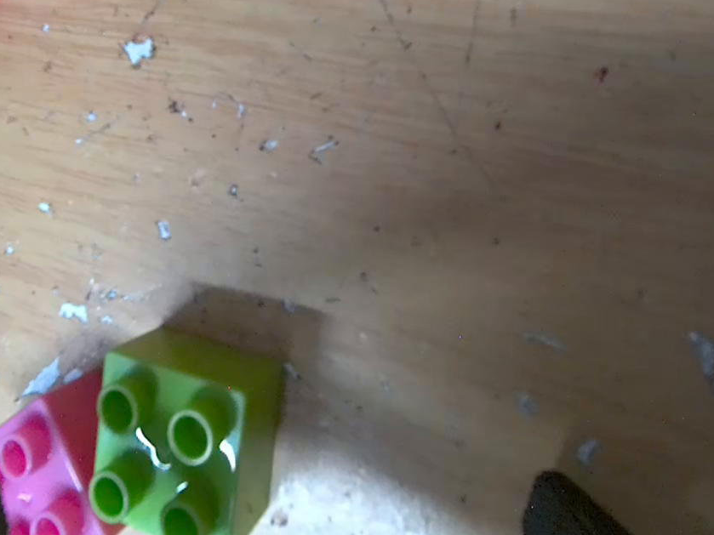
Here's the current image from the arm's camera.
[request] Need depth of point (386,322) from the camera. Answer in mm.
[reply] 117 millimeters.
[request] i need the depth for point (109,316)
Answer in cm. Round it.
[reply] 13 centimeters.
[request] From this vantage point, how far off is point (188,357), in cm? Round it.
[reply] 11 centimeters.
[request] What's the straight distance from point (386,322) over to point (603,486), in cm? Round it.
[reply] 4 centimeters.
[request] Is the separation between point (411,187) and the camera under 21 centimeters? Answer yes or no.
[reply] Yes.
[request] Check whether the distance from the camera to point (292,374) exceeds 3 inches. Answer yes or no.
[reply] Yes.
